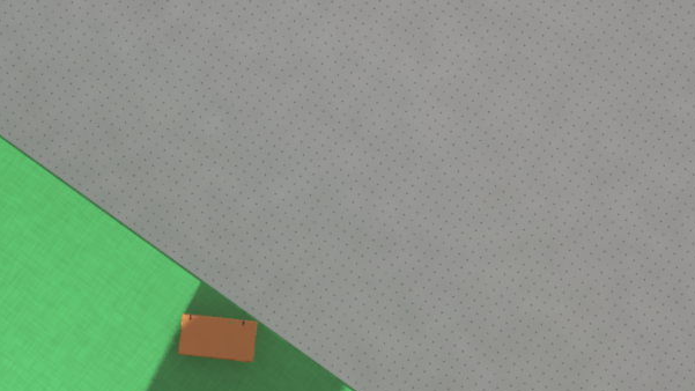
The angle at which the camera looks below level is 80°.
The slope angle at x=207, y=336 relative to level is 0°.
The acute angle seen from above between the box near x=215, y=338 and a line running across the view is 6°.
